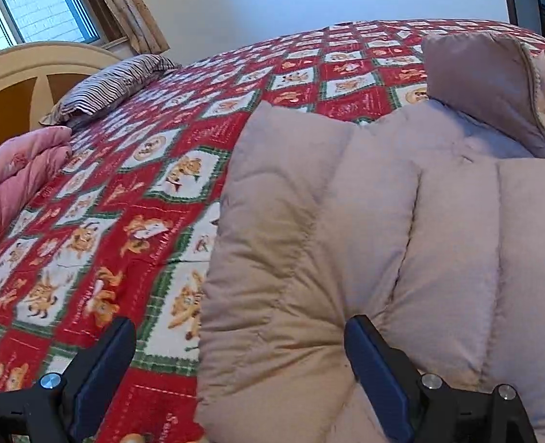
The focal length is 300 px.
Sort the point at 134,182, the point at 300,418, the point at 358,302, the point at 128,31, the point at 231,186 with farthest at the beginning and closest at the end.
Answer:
the point at 128,31 > the point at 134,182 > the point at 231,186 > the point at 358,302 > the point at 300,418

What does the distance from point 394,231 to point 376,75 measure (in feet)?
1.192

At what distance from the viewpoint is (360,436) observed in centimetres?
7.2

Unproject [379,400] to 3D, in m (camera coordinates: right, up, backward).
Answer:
(0.033, -0.052, -0.073)

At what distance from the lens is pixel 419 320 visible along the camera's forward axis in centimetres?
9.5

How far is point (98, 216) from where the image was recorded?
306 millimetres

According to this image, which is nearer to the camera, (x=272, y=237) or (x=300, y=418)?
(x=300, y=418)

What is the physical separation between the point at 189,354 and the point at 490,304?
0.152 meters

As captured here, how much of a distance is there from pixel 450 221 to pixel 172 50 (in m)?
2.154

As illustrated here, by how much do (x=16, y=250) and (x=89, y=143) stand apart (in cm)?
42.7

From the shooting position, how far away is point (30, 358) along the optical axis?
16.5 cm

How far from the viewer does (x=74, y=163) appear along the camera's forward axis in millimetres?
546

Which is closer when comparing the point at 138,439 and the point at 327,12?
the point at 138,439

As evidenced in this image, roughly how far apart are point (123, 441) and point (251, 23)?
2.125 metres

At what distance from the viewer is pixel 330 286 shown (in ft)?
0.370

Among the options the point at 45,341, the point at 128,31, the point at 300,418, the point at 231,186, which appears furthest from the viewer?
the point at 128,31

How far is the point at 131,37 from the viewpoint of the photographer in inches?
56.01

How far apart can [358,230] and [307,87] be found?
384 mm

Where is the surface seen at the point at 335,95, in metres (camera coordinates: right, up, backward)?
(0.088, 0.169, -0.373)

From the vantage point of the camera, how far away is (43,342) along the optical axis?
0.577 feet

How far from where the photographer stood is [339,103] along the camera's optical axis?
34.8cm

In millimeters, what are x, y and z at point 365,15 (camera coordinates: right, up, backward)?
(638, 1330, -1533)

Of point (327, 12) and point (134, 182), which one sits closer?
point (134, 182)
